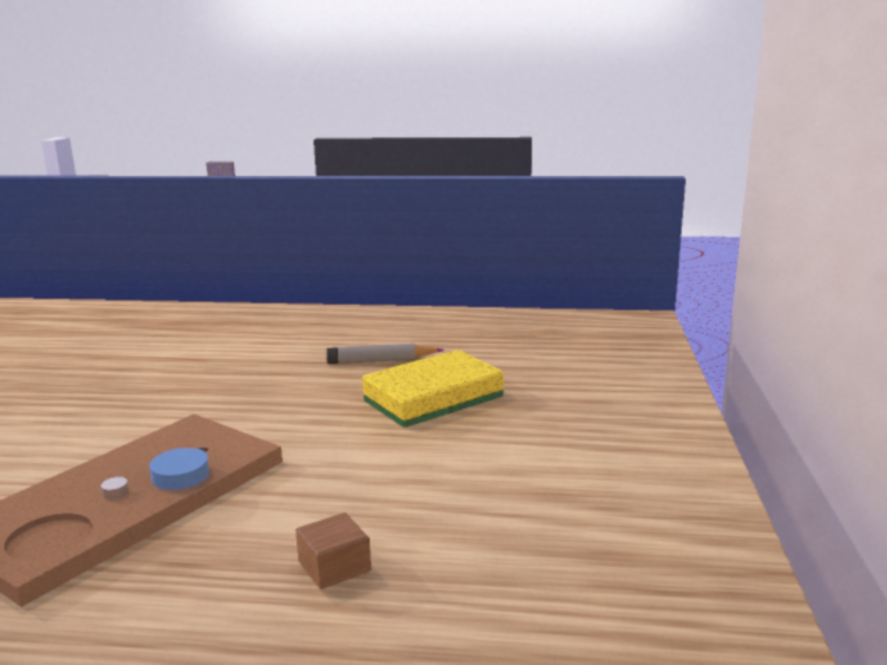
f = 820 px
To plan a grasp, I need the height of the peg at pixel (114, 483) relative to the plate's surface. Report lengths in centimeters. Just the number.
0.8
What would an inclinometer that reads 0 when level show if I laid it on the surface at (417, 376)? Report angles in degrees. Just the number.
0
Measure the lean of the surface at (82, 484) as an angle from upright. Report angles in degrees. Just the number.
90
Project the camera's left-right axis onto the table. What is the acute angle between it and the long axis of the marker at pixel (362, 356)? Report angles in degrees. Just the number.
6
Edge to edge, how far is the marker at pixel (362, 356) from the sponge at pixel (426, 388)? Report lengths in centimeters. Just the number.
4.2
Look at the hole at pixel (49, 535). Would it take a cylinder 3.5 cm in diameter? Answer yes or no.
Yes.
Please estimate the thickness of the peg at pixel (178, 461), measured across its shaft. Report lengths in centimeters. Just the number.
3.9
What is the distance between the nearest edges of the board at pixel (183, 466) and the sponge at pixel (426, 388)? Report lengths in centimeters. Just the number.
10.4
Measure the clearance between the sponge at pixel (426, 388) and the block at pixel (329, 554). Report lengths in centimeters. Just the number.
16.7
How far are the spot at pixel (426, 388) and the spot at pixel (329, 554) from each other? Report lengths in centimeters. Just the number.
23.7
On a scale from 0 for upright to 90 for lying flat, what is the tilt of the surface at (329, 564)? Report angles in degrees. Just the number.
0
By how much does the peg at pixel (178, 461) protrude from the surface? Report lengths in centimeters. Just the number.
1.2
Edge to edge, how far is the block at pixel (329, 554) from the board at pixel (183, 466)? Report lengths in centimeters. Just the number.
10.2
